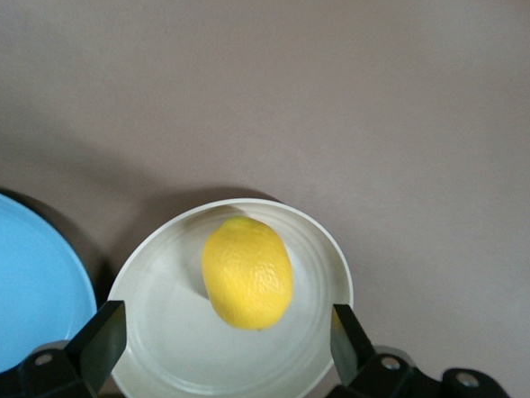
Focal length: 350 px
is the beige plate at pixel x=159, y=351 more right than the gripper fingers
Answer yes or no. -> No.
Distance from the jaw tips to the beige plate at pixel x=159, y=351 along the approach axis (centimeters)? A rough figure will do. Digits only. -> 11
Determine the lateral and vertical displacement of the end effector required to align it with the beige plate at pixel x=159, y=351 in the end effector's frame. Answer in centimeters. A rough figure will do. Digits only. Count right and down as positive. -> [-6, 8]
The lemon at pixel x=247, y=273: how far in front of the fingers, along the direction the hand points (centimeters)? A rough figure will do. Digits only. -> 7
